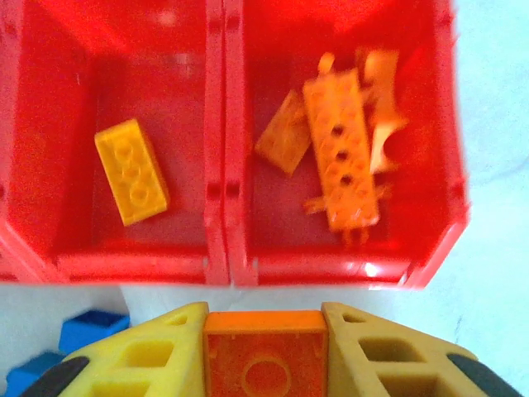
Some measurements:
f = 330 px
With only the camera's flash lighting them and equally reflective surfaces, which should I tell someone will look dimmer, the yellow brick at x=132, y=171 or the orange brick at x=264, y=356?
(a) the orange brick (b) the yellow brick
b
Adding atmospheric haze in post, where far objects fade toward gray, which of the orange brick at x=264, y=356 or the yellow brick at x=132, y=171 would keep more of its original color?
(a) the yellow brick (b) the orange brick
b
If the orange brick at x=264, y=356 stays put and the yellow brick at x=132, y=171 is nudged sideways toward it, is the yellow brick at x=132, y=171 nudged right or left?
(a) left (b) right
b
